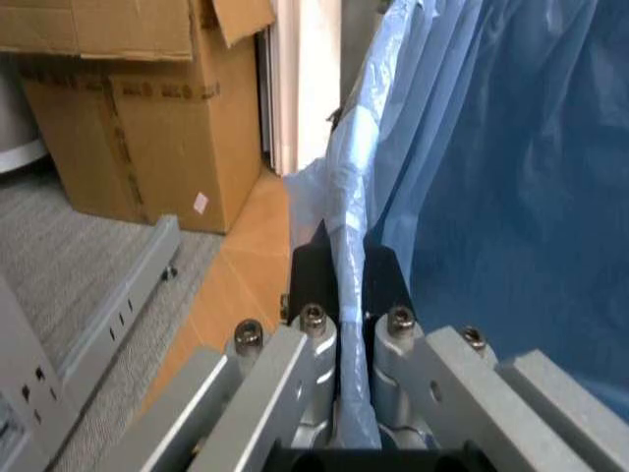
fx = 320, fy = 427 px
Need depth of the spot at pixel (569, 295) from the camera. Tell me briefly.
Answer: It's about 20.1 cm away.
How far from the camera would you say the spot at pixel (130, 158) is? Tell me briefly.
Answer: The depth is 86.2 cm.
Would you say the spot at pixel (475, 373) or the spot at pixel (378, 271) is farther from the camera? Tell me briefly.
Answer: Looks like the spot at pixel (378, 271).
